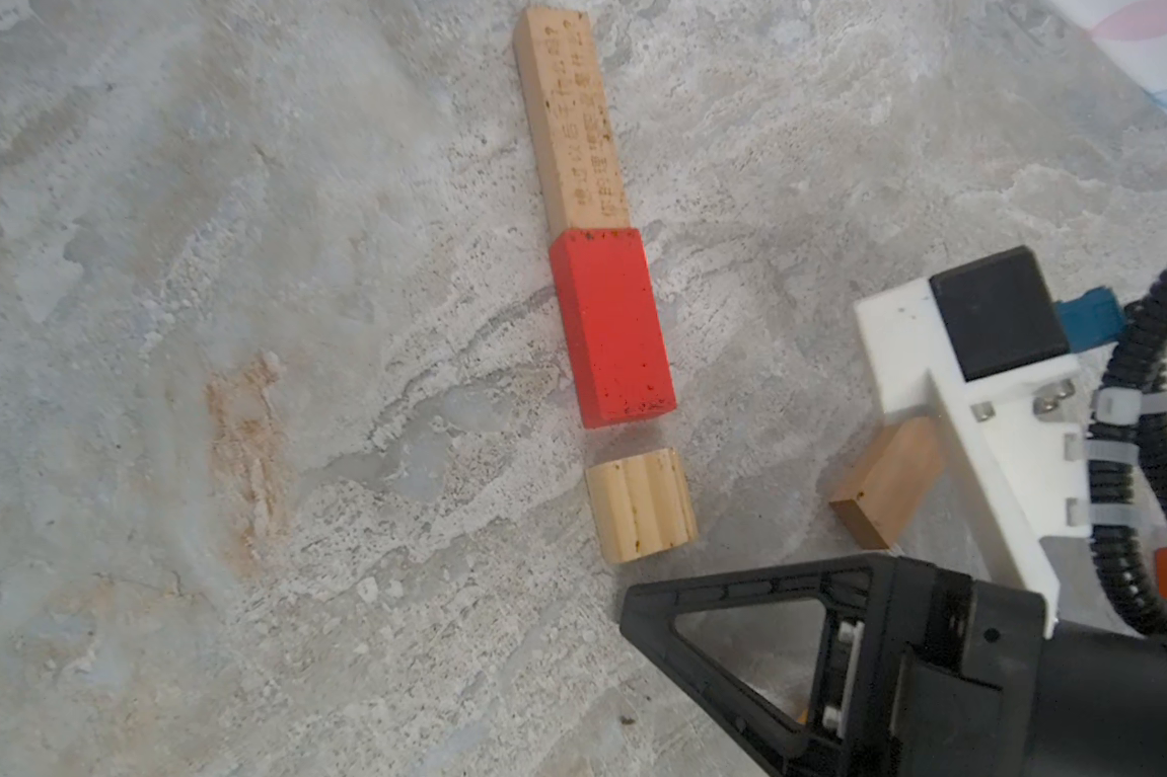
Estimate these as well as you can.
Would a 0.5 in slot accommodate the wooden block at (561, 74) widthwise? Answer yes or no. no
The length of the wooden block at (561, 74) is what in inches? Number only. 2.9
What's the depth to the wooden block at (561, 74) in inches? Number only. 8.9
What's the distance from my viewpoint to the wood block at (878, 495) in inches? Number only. 10.0
